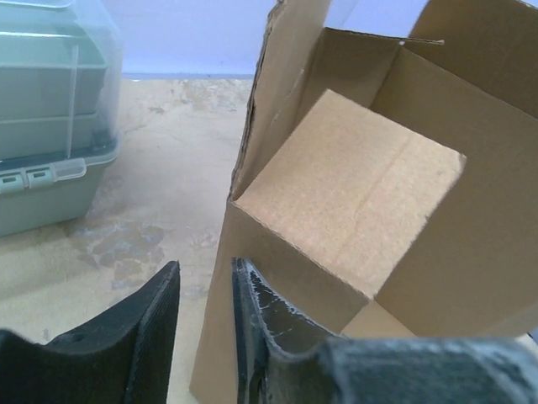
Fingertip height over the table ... 22.1 centimetres
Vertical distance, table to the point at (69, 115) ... 15.1 centimetres
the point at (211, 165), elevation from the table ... 0.0 centimetres
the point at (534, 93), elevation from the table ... 29.9 centimetres
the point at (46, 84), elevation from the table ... 17.8 centimetres
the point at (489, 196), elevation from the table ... 23.4 centimetres
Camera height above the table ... 34.3 centimetres
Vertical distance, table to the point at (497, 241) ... 21.1 centimetres
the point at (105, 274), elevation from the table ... 0.0 centimetres
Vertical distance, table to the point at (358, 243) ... 26.2 centimetres
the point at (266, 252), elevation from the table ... 23.9 centimetres
